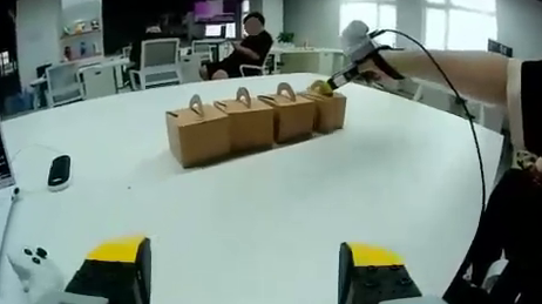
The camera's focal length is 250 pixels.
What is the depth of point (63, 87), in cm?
252.0
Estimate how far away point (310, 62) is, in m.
4.370
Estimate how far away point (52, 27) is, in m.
3.578
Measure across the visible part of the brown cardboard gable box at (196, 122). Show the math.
Actual size ≈ 12.4 cm
Edges: (191, 98), (206, 162)
Size in the image = √((206 − 191)² + (162 − 98)²) = 66 px
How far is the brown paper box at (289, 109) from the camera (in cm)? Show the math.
Actual size ≈ 12.8 cm
Edges: (279, 84), (302, 138)
Size in the image = √((302 − 279)² + (138 − 84)²) = 59 px
Distance from the camera = focal length × actual size / size in the image = 250 × 12.8 / 59 = 54.2 cm
